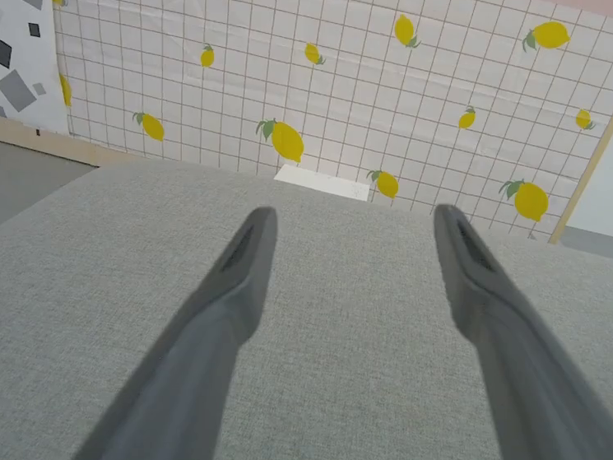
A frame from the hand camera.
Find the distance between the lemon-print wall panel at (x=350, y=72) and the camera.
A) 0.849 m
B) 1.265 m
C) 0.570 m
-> A
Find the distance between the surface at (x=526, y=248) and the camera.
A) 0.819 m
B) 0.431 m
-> B
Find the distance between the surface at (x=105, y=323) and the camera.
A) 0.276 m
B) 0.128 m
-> A
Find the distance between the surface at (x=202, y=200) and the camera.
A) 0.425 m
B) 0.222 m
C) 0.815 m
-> A
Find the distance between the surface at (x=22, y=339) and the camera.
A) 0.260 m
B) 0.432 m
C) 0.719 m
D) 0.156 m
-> A
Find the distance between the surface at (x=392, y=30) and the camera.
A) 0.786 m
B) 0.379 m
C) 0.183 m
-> A
